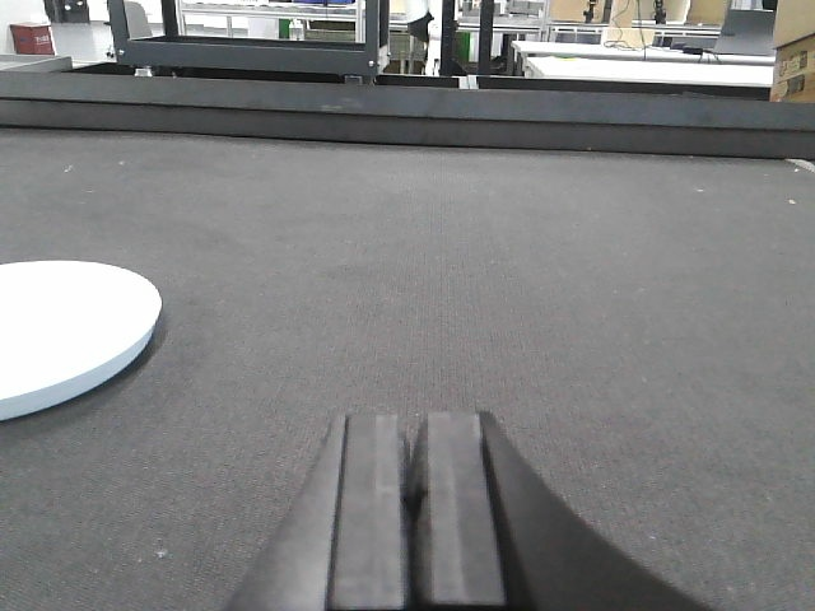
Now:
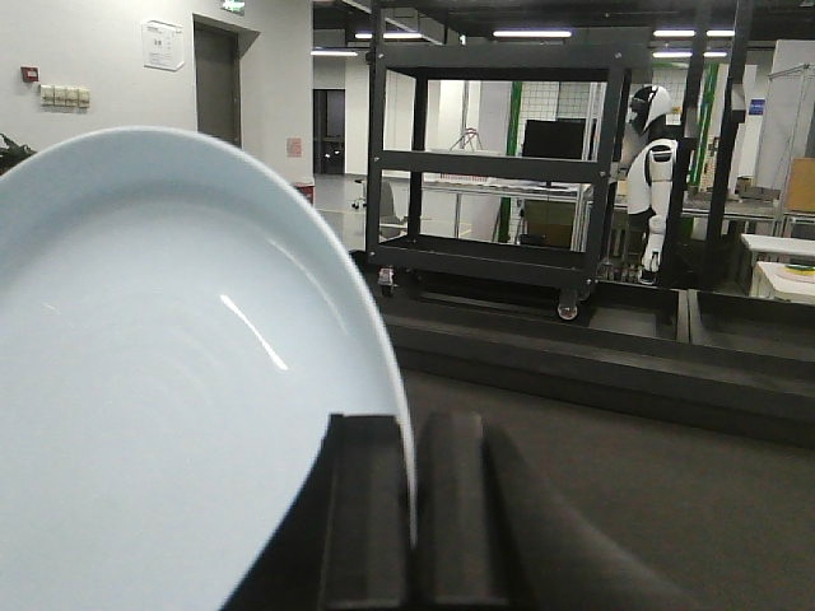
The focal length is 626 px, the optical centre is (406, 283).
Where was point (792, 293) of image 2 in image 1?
[559, 74]
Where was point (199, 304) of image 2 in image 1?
out of view
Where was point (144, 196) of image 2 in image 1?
out of view
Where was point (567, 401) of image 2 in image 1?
[354, 141]
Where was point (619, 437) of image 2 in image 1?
[407, 159]
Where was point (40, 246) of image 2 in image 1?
out of view
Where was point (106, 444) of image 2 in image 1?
out of view
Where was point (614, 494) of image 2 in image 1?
[404, 193]
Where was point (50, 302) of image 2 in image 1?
out of view
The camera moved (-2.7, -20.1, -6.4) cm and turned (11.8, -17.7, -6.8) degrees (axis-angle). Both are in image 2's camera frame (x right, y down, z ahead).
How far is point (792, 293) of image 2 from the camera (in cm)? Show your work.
Same point in image 1: (559, 74)
Lens distortion: small
Corrected for the turn = (559, 74) rotated by (-11.8, 17.7, 6.8) degrees = (795, 225)
Shift in y = 225 − 293 = -68 px
Pixels from centre = 225 − 283 = -58 px
Depth = (focal length × move down − pixels from centre × move ahead) / shift = (626 × (-20.1) − (-58) × (-6.4)) / (-68) = (-12582.6 − 371.2) / (-68) = -12953.8 / (-68) = 190.5 cm
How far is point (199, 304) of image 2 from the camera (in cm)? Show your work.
Same point in image 1: out of view, so can't triangulate
Depth ≈ 17.0 cm
